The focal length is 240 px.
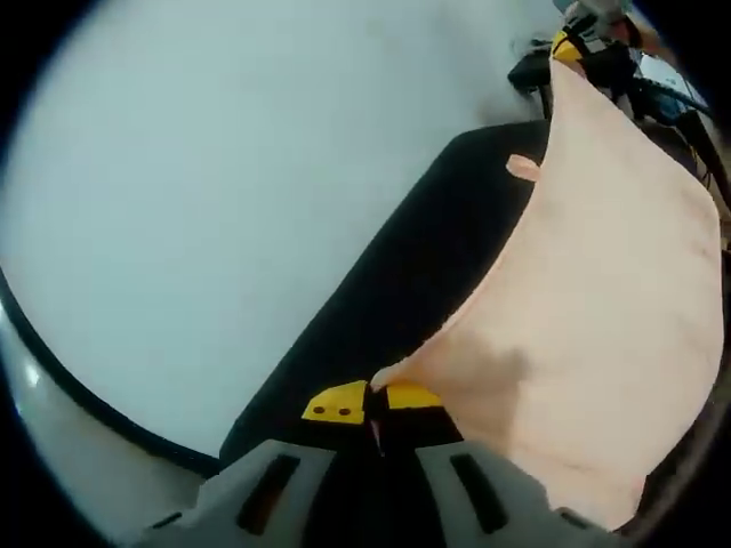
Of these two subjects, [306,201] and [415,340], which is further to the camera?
[306,201]

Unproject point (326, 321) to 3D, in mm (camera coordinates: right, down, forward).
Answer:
(-91, 93, 481)

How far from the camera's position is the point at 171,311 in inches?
14.12

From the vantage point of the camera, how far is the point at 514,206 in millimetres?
315

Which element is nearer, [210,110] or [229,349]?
[210,110]

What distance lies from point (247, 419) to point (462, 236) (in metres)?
0.61

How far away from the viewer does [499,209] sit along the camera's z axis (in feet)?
1.10

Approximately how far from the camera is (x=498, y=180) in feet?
1.22

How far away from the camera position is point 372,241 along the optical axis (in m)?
0.55

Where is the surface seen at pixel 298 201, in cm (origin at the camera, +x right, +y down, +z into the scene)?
(-14.4, -14.9, 45.5)

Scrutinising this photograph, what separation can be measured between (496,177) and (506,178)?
24 millimetres

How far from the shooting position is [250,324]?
460 mm

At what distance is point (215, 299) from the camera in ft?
1.34

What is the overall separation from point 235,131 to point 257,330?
0.41 metres

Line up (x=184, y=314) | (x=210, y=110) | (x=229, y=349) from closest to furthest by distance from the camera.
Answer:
1. (x=210, y=110)
2. (x=184, y=314)
3. (x=229, y=349)

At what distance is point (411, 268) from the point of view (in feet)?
1.31

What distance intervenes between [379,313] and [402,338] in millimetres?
75
